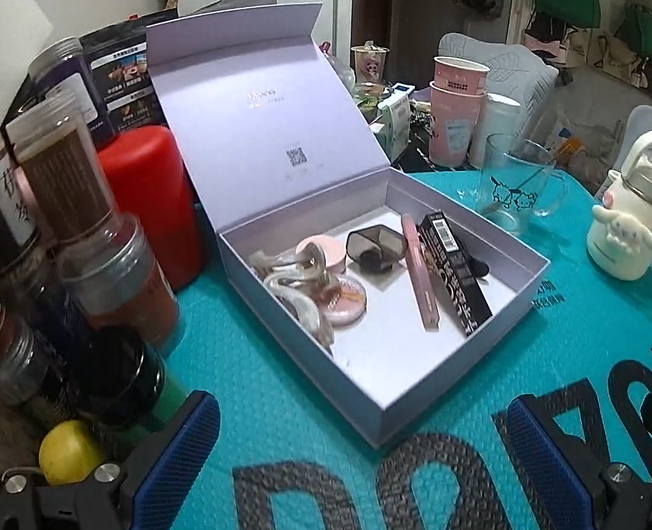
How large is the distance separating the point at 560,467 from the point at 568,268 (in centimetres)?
39.0

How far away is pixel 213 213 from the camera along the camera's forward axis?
334 mm

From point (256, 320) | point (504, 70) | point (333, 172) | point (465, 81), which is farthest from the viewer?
point (504, 70)

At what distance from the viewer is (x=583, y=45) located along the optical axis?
151.1cm

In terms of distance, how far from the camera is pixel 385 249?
35.2cm

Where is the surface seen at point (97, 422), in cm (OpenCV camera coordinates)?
(-15.2, 9.8, 19.0)

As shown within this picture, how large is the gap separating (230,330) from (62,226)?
173 mm

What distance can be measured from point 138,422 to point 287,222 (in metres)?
0.241

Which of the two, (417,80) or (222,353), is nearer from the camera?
(222,353)

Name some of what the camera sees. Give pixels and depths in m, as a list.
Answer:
- pink compacts (343,297): 0.329 m
- black carton (453,274): 0.303 m
- pink tube (421,279): 0.332 m
- lavender box (296,352): 0.282 m
- smoky square case (379,247): 0.348 m
- teal counter (570,339): 0.295 m

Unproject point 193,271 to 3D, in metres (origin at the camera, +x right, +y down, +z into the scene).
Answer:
(-0.137, 0.006, 0.365)

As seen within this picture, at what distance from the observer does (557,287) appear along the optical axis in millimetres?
350

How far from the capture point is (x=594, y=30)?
148.2 cm

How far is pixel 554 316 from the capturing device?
0.318 m

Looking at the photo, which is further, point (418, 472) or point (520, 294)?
point (520, 294)

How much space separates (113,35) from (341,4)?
0.837 meters

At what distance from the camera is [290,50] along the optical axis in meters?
0.415

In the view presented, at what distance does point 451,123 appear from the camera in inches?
20.31
